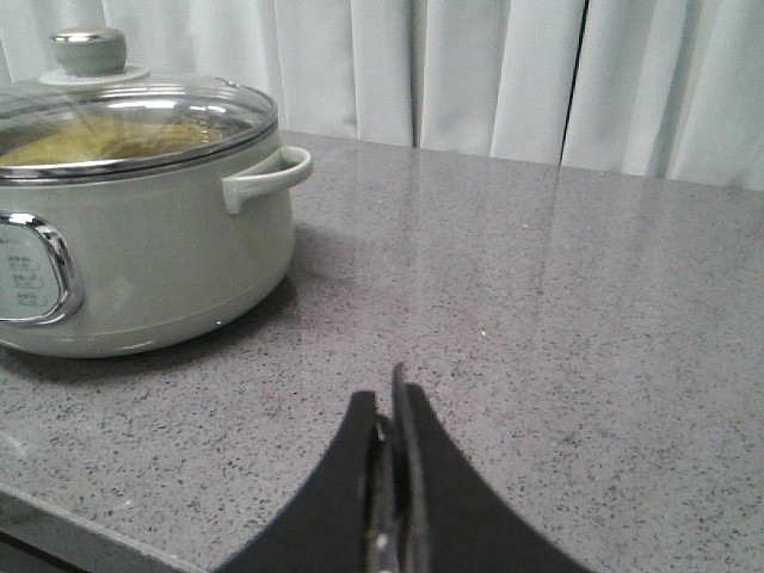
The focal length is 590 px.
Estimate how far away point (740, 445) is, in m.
0.336
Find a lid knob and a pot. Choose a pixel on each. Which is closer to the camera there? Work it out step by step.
Lid knob: pixel (93, 50), depth ≈ 39.2 cm
Pot: pixel (147, 227), depth ≈ 34.5 cm
Compare the depths: 34.5 < 39.2
Closer: pot
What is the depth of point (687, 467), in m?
0.322
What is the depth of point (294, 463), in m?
0.322
